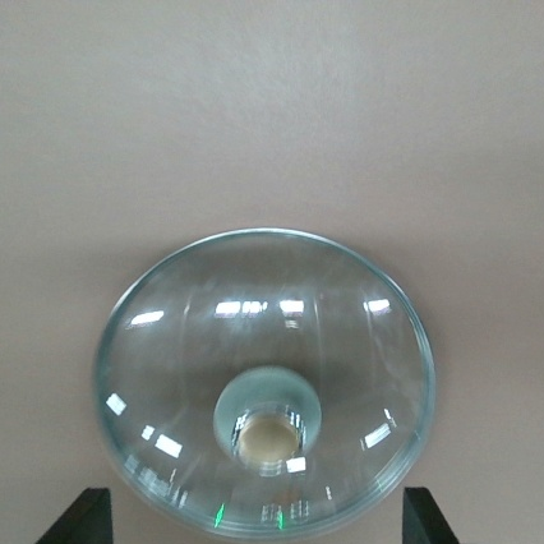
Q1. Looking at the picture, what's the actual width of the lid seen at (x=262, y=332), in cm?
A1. 22.8

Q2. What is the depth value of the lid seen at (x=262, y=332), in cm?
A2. 31.9

